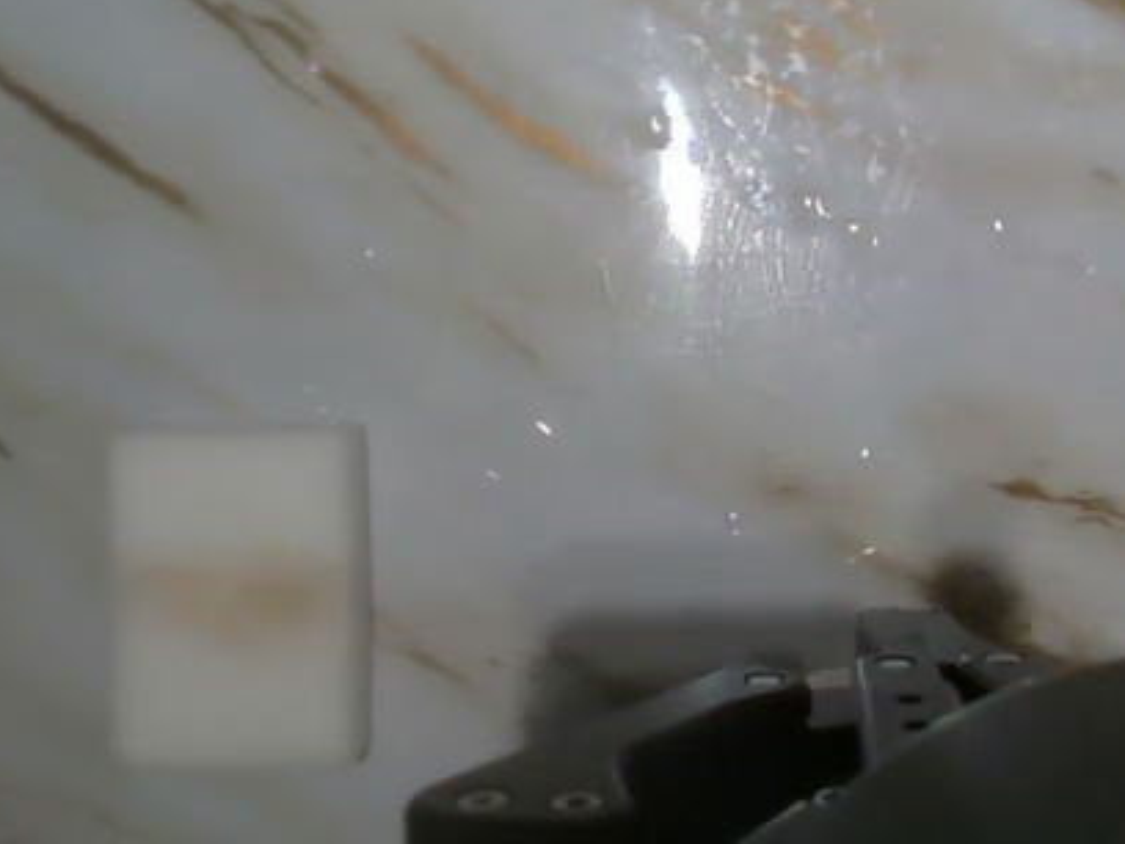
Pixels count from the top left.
What gripper opening do I need for the sponge seen at <241, 503>? [cm] Answer in JSON. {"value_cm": 6.9}
Compute the depth of the sponge seen at <241, 503> in camera coordinates. [cm] Answer in JSON. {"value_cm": 35.8}
